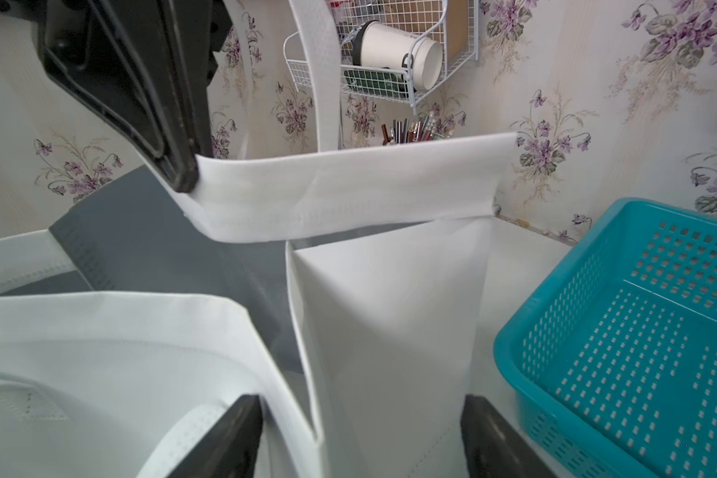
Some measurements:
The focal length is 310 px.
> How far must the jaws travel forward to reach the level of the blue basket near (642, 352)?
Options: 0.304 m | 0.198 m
0.198 m
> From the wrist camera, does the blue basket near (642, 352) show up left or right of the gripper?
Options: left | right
right
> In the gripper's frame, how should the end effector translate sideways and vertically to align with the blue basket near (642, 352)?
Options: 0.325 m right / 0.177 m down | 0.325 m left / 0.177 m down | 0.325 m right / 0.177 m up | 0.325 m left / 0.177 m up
0.325 m right / 0.177 m down
